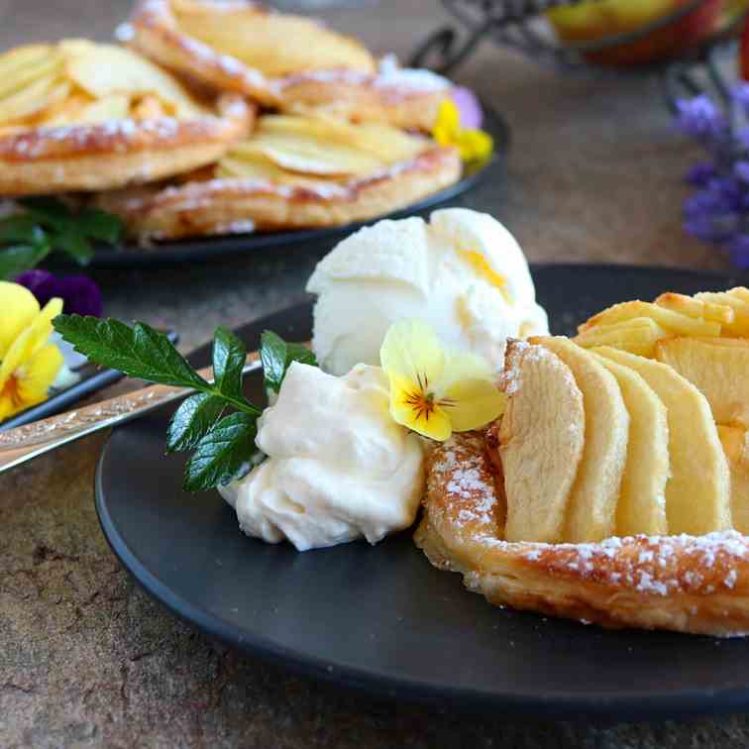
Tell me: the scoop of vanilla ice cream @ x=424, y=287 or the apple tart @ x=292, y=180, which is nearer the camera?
the scoop of vanilla ice cream
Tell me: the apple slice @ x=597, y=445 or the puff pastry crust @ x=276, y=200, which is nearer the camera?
the apple slice
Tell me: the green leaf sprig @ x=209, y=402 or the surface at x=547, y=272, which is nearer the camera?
the green leaf sprig @ x=209, y=402
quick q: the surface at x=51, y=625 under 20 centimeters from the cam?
no
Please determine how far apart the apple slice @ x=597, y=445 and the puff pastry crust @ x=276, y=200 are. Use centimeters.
20.7 centimeters
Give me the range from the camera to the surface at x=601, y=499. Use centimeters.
36.9 centimeters
